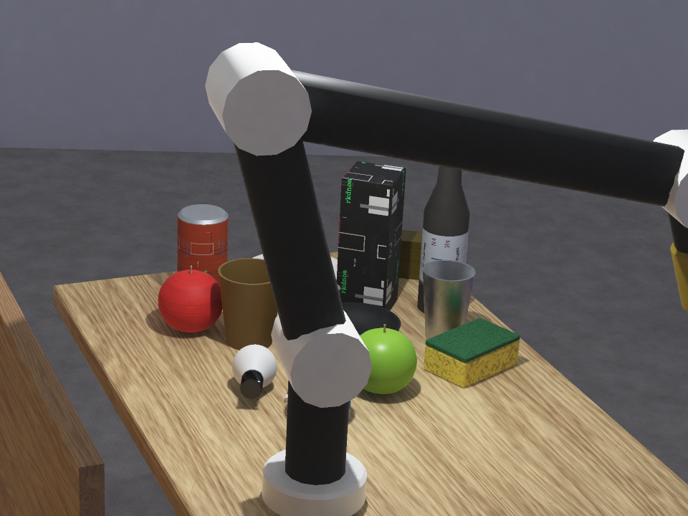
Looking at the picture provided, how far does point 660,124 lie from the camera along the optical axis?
15.164 ft

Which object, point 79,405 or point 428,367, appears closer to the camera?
point 428,367

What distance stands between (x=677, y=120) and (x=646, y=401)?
151.8 centimetres

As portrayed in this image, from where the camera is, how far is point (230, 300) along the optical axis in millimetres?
2000

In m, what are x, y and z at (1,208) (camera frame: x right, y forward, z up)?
(-0.865, 4.109, 0.126)

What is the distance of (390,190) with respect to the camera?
205.9 cm

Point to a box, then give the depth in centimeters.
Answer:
(370, 233), 208.9 centimeters

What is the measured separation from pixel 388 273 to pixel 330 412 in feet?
1.62

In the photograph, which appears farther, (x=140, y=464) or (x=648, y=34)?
(x=648, y=34)

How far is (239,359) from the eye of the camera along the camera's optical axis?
1.91 metres

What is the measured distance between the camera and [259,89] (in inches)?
58.07

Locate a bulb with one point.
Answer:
(254, 369)

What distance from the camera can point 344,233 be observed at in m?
2.10

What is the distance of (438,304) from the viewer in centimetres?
204.4

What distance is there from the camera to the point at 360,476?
169.3cm

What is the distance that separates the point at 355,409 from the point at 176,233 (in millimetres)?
2166

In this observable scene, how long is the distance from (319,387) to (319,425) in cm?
5.3

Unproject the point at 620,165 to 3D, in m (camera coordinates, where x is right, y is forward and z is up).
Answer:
(0.279, 1.636, 0.093)

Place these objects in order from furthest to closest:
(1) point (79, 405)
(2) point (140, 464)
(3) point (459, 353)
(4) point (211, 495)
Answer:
(1) point (79, 405)
(2) point (140, 464)
(3) point (459, 353)
(4) point (211, 495)
